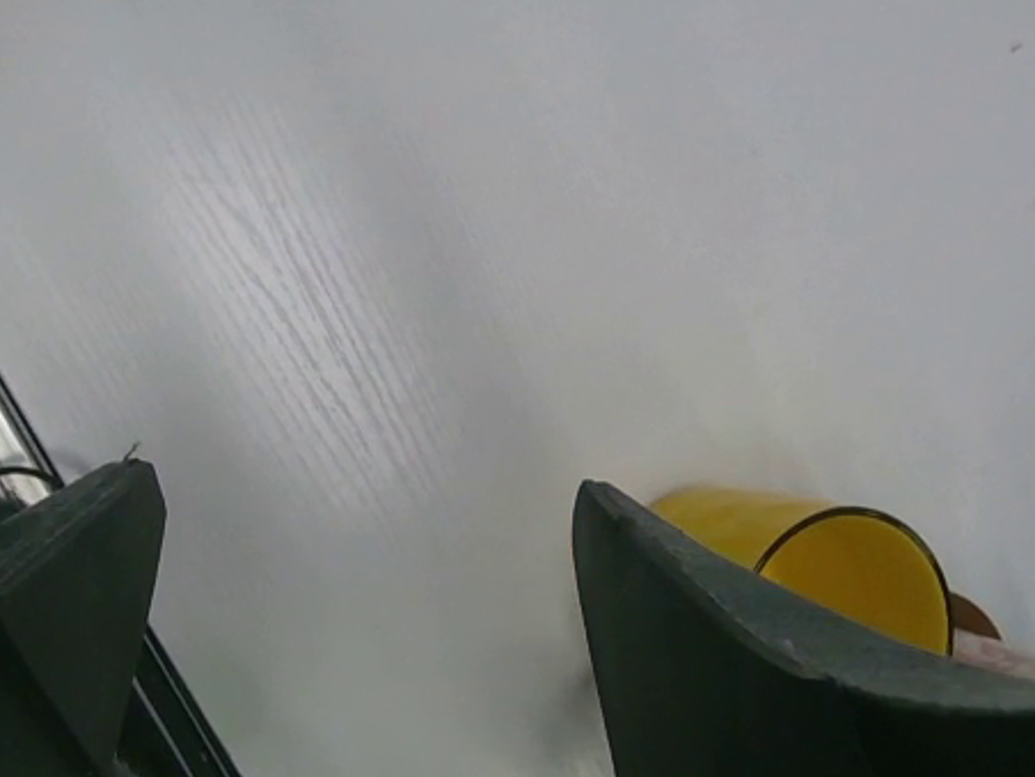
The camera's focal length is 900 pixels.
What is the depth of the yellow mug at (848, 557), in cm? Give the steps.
True size ≈ 9.6 cm
Edge pixels: (699, 486), (949, 605)
Size in pixels = √((949 − 699)² + (605 − 486)²) = 277 px
Distance = focal length × true size ÷ size in pixels = 900 × 9.6 ÷ 277 = 31.2 cm
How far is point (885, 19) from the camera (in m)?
0.390
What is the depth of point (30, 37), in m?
0.299
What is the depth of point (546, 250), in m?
0.350
